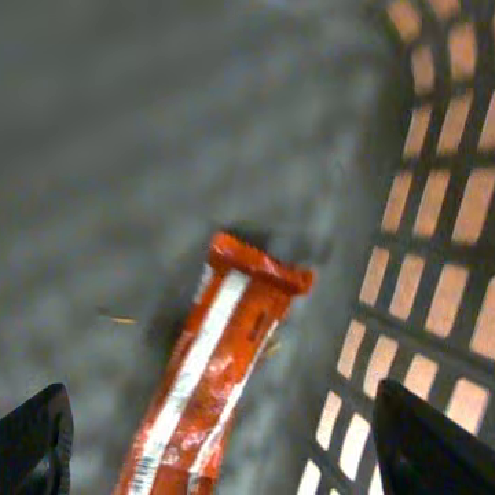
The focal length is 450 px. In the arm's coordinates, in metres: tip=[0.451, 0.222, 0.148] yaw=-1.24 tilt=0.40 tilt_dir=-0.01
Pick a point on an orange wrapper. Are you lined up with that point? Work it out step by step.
Orange wrapper: at (249, 286)
Spot straight below the gripper: (187, 295)
Error right in the picture: about 0.029 m
Error up in the picture: about 0.006 m
Picture right, in the arm's axes = (cos(yaw), sin(yaw)) = (cos(-1.24), sin(-1.24)) = (0.325, -0.946)
Picture up, in the arm's axes = (-sin(yaw), cos(yaw)) = (0.946, 0.325)
Move = error right * picture right + error up * picture up = 0.029 * (0.325, -0.946) + 0.006 * (0.946, 0.325) = (0.015, -0.025) m
Goal = tip + move = (0.451, 0.222) + (0.015, -0.025) = (0.466, 0.197) m
Distance to move = sqrt(0.015^2 + (-0.025)^2) = 0.029 m
Lined up (within 0.02 m)? 0.029 >= 0.02, so no
